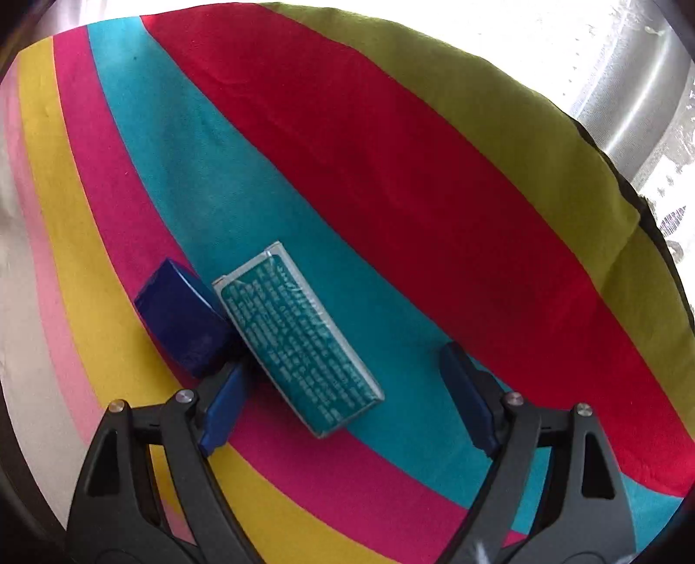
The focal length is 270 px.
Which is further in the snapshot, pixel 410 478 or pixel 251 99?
pixel 251 99

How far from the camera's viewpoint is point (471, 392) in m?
0.080

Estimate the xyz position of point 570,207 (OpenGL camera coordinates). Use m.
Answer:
(0.102, 0.030, -0.091)

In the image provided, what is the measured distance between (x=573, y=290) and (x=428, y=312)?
77 mm

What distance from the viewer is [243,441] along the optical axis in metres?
0.099

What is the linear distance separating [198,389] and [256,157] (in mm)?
116

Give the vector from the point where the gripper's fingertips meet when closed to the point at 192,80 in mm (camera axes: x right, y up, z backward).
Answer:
(-118, 176, -2)

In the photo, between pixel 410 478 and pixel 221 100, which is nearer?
pixel 410 478

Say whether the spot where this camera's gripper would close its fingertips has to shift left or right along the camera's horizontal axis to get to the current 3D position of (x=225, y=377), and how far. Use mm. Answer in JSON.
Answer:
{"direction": "left", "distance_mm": 46}

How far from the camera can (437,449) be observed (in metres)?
0.112

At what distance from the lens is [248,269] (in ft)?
0.288

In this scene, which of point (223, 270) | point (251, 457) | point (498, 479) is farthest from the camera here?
point (223, 270)

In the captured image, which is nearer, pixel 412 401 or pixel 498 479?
pixel 498 479

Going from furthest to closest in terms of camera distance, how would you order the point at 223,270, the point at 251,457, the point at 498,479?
1. the point at 223,270
2. the point at 251,457
3. the point at 498,479

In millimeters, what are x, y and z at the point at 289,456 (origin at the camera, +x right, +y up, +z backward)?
(-30, -88, -102)

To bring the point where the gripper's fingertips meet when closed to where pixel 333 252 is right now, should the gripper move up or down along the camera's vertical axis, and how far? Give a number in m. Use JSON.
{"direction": "up", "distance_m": 0.045}

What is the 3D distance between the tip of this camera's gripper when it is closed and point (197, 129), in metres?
0.159

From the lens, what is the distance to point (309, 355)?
8.6 centimetres

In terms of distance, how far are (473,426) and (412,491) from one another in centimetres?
6.9

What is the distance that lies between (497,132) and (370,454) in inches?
6.50

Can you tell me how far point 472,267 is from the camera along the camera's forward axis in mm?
112

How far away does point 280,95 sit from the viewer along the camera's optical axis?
12.2cm

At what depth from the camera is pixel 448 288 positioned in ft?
0.384

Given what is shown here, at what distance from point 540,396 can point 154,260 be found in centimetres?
23.0

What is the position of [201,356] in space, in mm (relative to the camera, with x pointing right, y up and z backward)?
(-56, -32, -84)

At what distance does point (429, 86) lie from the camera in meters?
0.100

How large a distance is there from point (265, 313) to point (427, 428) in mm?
97
